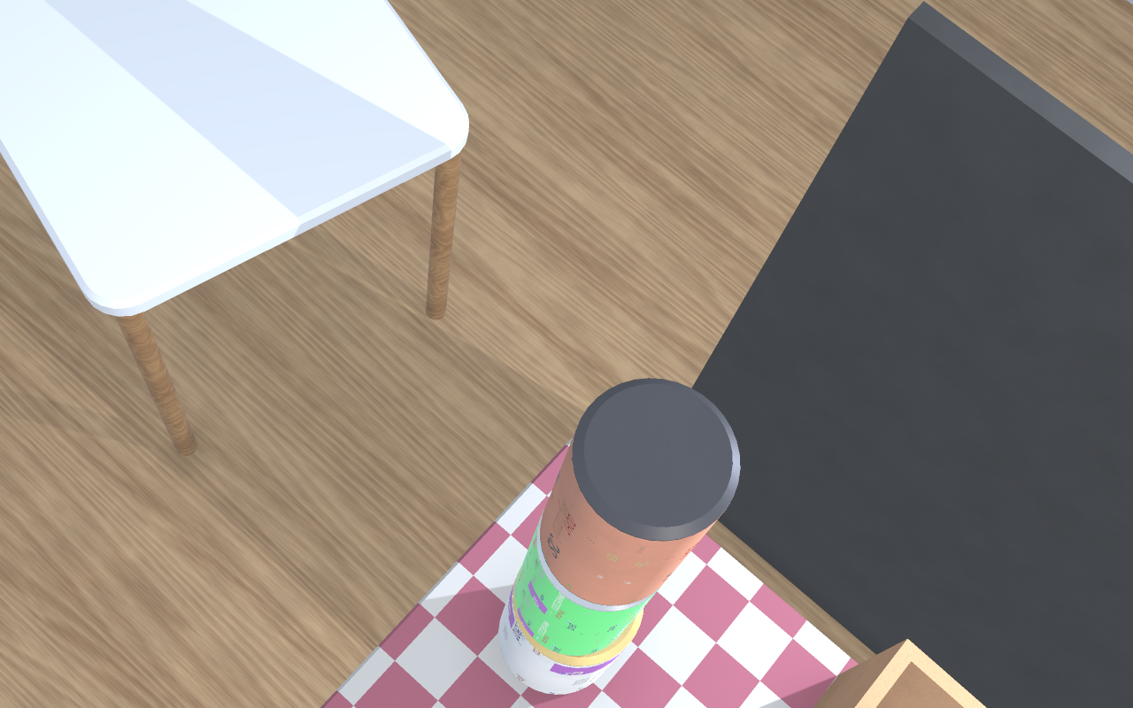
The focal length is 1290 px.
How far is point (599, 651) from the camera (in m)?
0.705
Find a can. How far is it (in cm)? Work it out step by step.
Position in the image: (637, 489)
Edge pixels: (572, 439), (696, 544)
Size in pixels = √((696 - 572)² + (544 - 439)²) = 162 px
Real size ≈ 6.2 cm
Distance = focal length · real size / size in pixels = 1290 · 6.2 / 162 = 49.4 cm
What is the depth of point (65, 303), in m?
1.732
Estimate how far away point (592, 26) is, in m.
2.025
